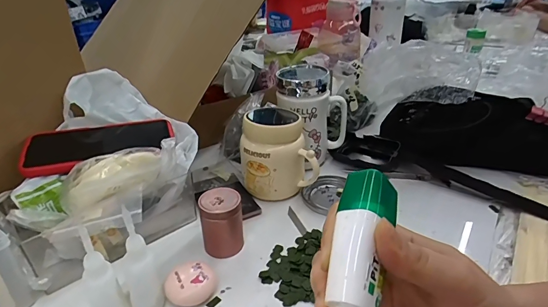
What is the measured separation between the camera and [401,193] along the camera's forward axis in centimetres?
50.8

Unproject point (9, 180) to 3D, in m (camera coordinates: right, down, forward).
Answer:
(-0.312, 0.032, 0.432)

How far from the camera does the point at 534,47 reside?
25.33 inches

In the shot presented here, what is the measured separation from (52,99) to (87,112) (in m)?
0.048

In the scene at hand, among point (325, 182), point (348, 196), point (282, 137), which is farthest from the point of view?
point (325, 182)

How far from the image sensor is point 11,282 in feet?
1.109

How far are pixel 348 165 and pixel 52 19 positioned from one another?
0.447 meters

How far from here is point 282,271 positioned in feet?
1.249

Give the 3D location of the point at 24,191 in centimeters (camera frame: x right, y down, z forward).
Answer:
(-26.7, 4.0, 39.1)

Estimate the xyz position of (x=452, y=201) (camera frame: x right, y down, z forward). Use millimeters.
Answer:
(242, 65, 491)

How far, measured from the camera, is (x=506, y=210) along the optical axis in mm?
460

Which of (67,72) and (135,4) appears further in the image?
(135,4)

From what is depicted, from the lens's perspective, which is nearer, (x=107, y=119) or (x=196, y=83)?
(x=107, y=119)

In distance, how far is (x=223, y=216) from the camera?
0.379 m

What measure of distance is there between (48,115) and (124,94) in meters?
0.098

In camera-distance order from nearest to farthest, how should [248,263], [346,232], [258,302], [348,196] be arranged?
[346,232], [348,196], [258,302], [248,263]

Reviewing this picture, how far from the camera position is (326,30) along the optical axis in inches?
36.43

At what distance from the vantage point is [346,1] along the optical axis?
0.831 meters

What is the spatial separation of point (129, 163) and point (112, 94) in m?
0.178

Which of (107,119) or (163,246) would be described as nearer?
(163,246)

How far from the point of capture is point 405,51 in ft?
1.963

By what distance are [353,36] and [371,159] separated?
43.7 centimetres

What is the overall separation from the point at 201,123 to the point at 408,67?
365 mm
